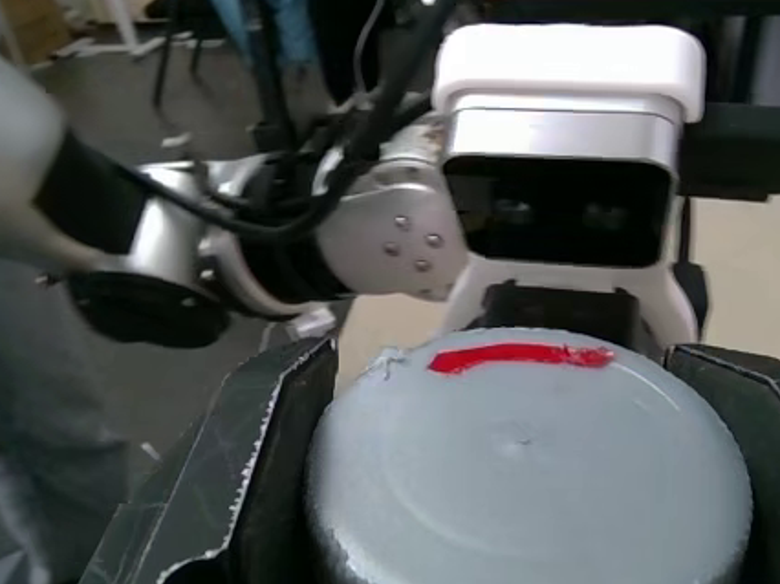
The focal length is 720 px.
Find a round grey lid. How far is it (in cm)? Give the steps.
Position in the image: (531, 513)
Edge pixels: (308, 515), (749, 515)
Apparent size = 749 − 308 = 441 px
Physical size ≈ 4.3 cm
Distance from the camera = focal length × physical size / apparent size = 720 × 4.3 / 441 = 7.0 cm
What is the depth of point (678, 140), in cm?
11.9
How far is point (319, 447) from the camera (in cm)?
7.8
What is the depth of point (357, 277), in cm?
27.7
